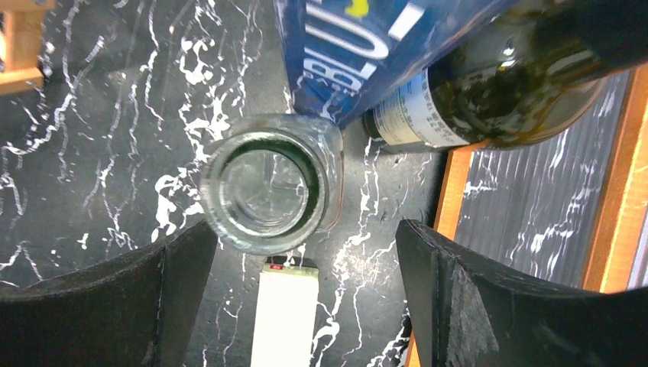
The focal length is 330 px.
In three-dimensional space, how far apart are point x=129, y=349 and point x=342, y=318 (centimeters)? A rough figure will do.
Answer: 29 cm.
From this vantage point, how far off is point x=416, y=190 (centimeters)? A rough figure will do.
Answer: 34 cm.
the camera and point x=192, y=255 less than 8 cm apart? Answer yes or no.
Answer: No.
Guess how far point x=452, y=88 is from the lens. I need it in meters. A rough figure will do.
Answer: 0.15 m.
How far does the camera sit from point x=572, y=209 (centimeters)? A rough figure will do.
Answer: 35 cm.
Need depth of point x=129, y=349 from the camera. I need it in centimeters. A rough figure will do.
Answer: 8 cm.
